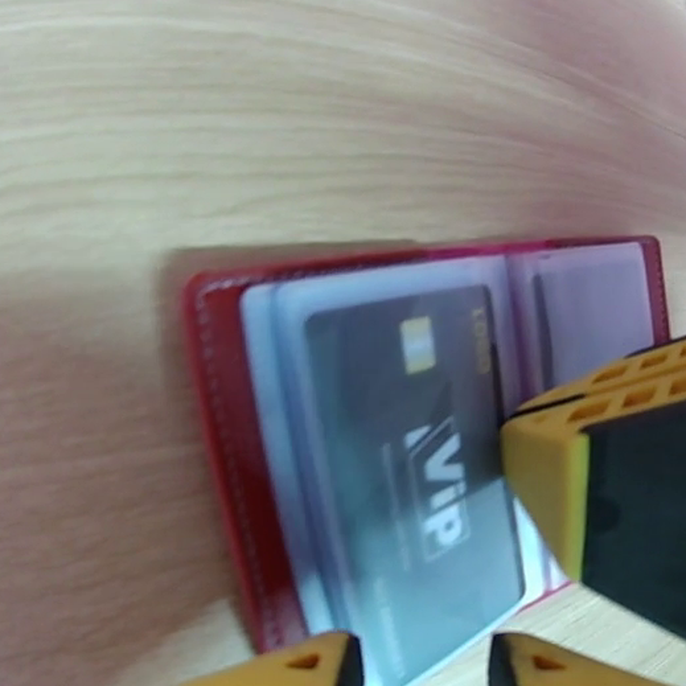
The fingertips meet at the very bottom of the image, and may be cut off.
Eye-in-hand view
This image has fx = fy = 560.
For the jaws to reach the black credit card at (405, 373), they need to travel 5 mm to the left, 32 mm up and 47 mm forward.
